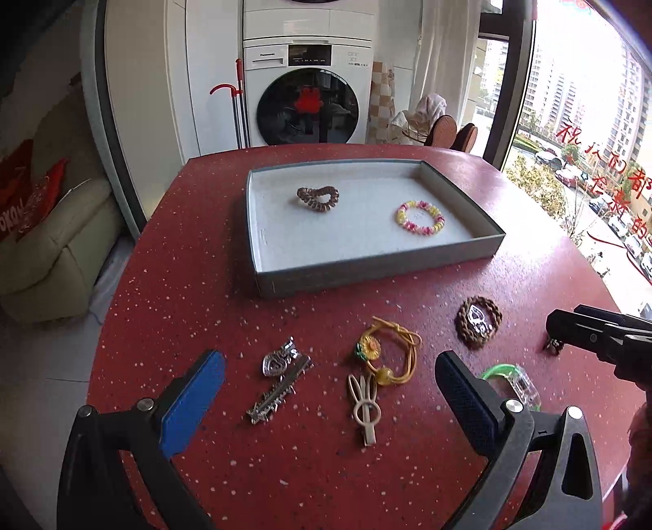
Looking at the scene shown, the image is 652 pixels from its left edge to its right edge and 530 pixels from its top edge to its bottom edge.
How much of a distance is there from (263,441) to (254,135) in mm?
1263

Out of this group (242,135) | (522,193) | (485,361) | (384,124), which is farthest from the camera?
(384,124)

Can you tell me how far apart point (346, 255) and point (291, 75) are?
42.83 inches

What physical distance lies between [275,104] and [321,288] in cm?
111.9

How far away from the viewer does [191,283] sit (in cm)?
23.4

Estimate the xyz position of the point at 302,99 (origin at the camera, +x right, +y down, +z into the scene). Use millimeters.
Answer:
(-122, -837, 955)

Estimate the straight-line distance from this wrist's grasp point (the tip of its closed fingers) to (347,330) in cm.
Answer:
7.7

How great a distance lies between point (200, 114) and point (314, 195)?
105.9cm

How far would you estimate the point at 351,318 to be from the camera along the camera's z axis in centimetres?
21.3

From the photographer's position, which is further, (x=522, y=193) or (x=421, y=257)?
(x=522, y=193)

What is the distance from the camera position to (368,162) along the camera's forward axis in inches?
14.44

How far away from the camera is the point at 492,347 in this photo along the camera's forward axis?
0.19 metres

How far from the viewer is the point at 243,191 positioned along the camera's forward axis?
0.36 metres

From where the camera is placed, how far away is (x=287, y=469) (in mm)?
130

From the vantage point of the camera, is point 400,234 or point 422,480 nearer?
point 422,480

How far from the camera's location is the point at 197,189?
0.37 metres

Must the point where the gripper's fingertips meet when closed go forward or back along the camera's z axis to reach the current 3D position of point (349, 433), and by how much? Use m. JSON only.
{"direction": "forward", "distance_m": 0.019}

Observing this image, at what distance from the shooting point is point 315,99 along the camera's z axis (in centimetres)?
96.5

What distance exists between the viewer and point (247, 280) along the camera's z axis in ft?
0.78

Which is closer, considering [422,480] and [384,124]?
[422,480]

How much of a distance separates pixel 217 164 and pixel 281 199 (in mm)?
227

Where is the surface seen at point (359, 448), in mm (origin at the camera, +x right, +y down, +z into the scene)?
(21, 115, 142)

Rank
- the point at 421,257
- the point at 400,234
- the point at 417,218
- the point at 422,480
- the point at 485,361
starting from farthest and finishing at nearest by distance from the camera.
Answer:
the point at 417,218
the point at 400,234
the point at 421,257
the point at 485,361
the point at 422,480

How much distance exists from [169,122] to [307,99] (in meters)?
0.63

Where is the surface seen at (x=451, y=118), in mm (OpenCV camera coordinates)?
(470, -613, 733)

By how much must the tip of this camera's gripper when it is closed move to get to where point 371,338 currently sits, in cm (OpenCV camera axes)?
(3.4, 1.2, 6.2)

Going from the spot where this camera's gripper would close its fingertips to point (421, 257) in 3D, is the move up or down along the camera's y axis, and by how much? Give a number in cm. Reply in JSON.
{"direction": "up", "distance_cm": 5.6}
